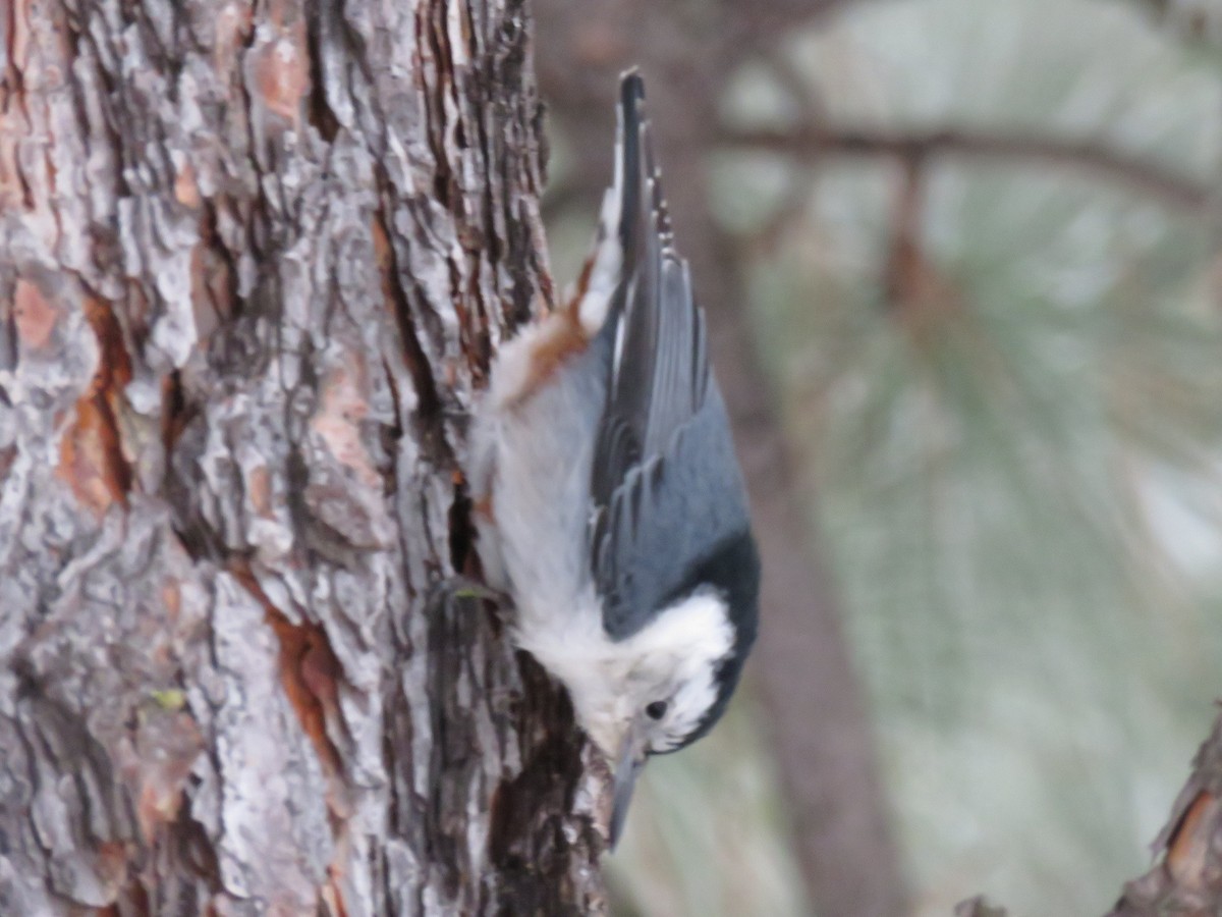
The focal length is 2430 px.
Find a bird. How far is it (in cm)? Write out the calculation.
Pixel: (619, 485)
Endpoints: (613, 846), (619, 82)
Span in the image = sqrt((619 - 613)^2 + (846 - 82)^2) = 764 px
Physical span ≈ 12.8 cm
Distance from the camera = focal length * physical span / span in the image = 2430 * 12.8 / 764 = 40.7 cm
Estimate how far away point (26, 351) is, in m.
0.355
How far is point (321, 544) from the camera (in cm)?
37.0
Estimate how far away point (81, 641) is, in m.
0.351
